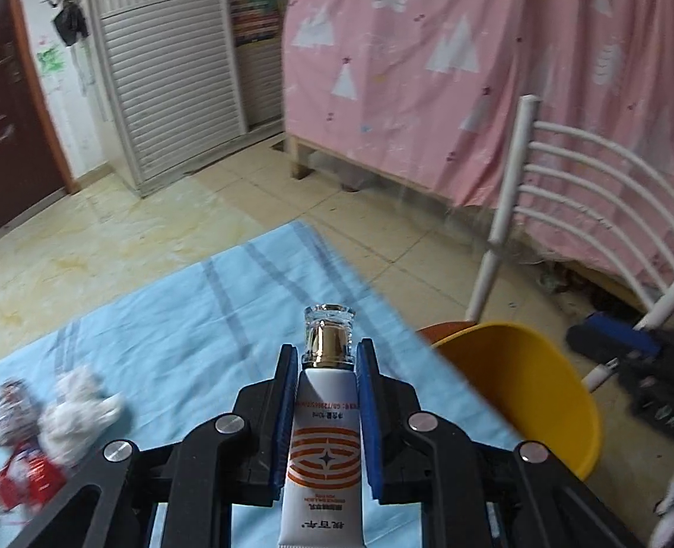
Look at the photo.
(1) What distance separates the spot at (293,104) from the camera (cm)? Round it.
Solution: 155
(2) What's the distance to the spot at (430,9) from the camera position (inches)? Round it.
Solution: 39
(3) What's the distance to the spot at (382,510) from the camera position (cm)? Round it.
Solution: 18
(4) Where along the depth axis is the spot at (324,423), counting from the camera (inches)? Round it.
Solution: 4
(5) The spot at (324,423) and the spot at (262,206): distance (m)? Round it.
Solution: 1.67
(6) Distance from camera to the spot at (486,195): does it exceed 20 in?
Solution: Yes
